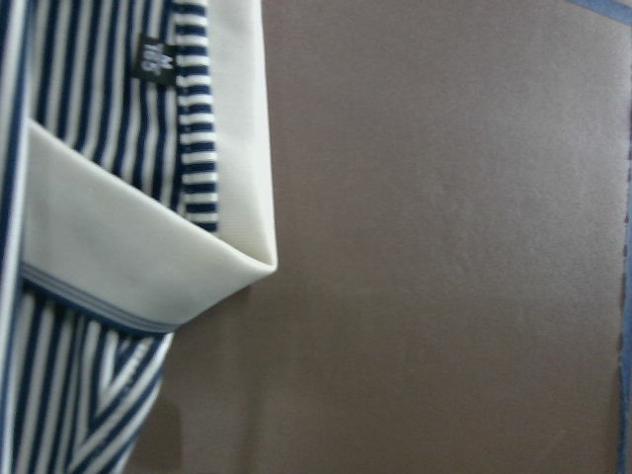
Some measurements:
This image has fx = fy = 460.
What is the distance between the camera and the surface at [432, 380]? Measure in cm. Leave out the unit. 19.9
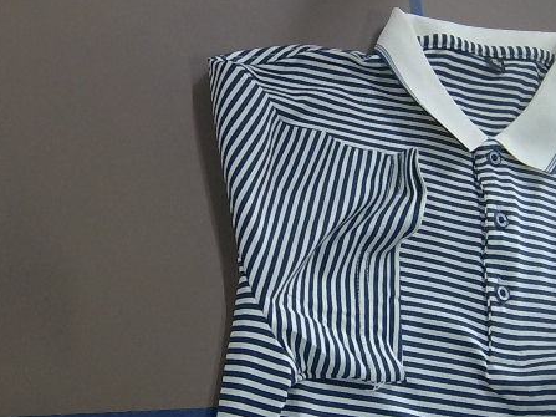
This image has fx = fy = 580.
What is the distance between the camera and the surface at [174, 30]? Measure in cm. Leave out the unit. 38.9
